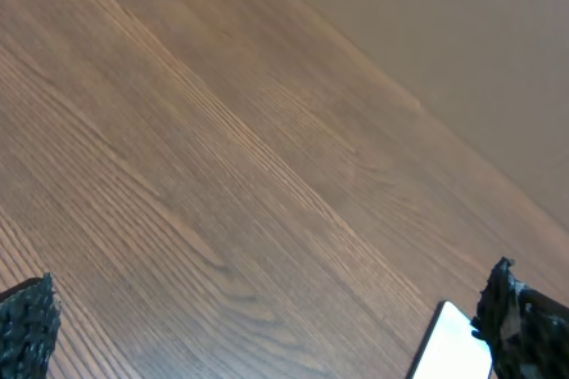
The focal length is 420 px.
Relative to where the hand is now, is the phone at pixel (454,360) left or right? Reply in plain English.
Right, that's it.

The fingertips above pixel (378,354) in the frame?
Yes.

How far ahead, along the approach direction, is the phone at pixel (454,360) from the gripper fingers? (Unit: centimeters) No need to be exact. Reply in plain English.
Estimated 23 centimetres.

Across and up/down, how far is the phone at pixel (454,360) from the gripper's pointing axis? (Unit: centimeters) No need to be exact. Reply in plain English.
It's 21 centimetres right and 31 centimetres down.

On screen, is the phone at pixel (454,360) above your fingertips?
No.

